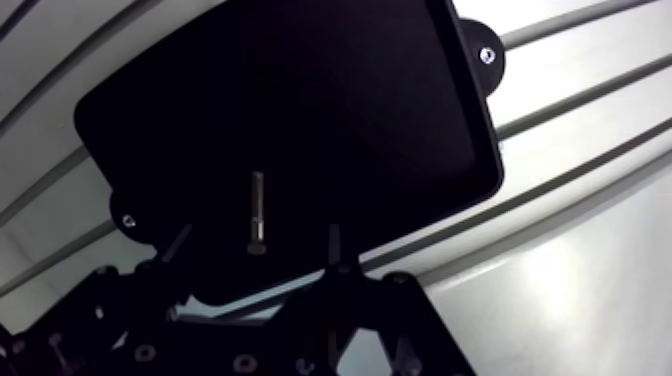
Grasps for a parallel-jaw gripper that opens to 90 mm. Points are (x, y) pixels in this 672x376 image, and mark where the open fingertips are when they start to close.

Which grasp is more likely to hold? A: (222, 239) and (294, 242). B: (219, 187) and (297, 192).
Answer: A

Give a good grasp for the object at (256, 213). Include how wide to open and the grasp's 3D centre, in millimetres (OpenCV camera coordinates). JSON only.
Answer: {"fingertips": [[226, 234], [290, 237]], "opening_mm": 36, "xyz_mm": [-42, 21, 215]}

